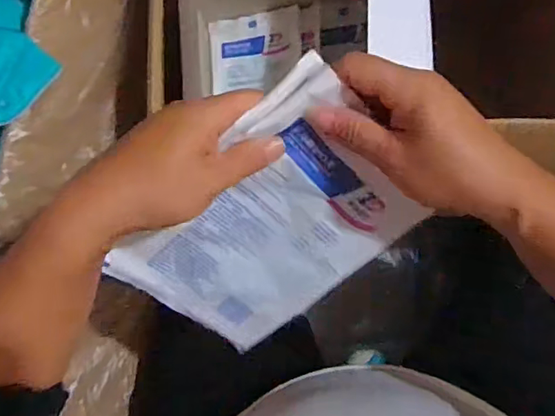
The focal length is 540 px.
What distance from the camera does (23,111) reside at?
22.01 inches

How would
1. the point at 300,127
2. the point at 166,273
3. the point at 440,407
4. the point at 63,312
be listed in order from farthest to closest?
the point at 440,407 → the point at 166,273 → the point at 300,127 → the point at 63,312

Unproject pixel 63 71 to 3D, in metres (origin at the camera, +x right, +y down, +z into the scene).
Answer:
(-0.234, -0.150, 0.591)

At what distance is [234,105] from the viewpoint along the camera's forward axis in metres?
0.304

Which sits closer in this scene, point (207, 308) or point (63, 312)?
point (63, 312)

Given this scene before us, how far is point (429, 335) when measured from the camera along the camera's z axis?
57.5 centimetres

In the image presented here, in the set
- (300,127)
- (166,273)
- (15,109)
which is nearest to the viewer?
(300,127)

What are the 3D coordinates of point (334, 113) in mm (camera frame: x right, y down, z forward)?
(32, -53, 302)

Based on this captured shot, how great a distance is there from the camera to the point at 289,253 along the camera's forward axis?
1.205ft

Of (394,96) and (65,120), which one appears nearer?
(394,96)

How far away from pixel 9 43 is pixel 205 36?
0.857 feet

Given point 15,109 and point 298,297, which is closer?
point 298,297

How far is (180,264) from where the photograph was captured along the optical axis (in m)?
0.363

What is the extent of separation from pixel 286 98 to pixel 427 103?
0.078m

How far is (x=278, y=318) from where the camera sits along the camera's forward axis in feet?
1.291

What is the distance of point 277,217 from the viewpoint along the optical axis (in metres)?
0.353

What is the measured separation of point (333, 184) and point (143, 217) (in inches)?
4.76

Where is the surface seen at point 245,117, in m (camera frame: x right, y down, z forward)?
(-0.018, -0.051, 0.306)

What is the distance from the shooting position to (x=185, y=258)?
1.187 feet

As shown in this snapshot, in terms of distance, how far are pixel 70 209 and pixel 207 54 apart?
0.517 metres

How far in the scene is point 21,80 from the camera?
21.84 inches

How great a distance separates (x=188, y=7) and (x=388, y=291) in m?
0.455

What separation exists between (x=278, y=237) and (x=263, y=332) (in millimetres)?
81
